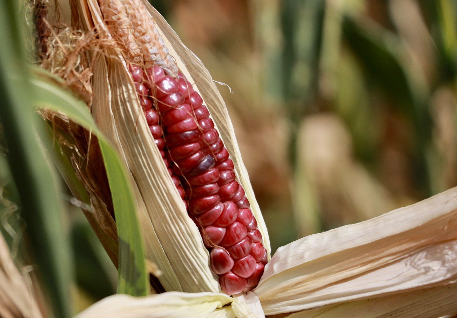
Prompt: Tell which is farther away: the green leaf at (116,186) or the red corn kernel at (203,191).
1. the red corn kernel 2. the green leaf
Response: 1

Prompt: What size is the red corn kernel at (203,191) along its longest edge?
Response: 12 mm

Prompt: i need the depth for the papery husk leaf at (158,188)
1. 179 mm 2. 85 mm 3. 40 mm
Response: 1

